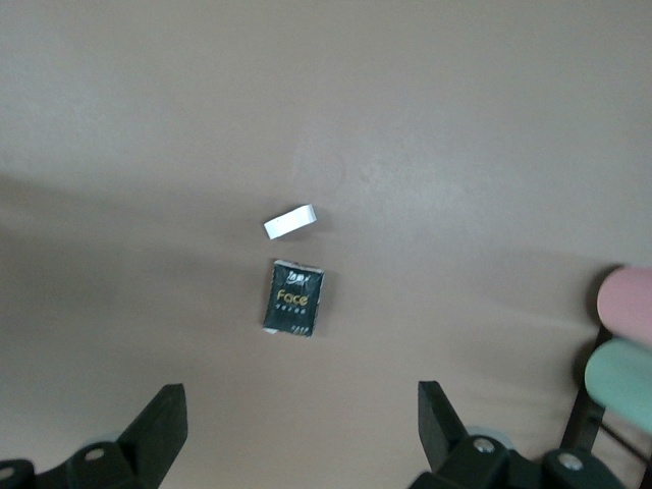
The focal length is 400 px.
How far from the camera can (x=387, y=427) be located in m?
0.46

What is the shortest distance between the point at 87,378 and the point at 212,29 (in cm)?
41.2

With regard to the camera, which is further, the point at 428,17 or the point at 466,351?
the point at 466,351

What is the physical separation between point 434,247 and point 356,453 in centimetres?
25.8

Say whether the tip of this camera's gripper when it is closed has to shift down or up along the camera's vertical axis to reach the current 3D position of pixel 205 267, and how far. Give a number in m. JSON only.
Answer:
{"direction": "up", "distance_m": 0.036}

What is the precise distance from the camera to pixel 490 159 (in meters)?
0.42

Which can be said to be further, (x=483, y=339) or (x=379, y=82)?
(x=483, y=339)

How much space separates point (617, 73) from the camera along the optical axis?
0.41 metres

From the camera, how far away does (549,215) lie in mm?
426

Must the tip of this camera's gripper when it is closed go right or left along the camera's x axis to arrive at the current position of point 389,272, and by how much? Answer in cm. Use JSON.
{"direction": "right", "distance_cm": 7.8}

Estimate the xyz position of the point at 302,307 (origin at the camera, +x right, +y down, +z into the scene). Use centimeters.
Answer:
(-2.7, 6.4, 41.2)

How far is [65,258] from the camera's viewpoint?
43.4 cm

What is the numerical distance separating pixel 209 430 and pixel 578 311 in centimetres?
44.2

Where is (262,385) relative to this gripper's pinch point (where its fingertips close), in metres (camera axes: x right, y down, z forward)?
(-0.065, 0.100, 0.286)

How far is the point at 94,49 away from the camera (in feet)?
1.34

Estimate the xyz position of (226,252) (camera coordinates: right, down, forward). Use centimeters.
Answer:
(-11.2, 0.7, 43.4)

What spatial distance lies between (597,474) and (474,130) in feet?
1.25

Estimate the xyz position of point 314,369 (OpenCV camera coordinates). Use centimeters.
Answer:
(-1.6, 14.0, 44.8)

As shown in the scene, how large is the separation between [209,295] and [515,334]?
34.7 cm

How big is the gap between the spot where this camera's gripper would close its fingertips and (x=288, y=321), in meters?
0.25

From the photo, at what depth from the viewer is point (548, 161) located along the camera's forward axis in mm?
420

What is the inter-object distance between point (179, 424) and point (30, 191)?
0.41 meters

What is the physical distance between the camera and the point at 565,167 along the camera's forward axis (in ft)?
1.38

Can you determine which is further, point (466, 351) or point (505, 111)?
point (466, 351)

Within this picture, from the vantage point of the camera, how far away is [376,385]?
1.475ft
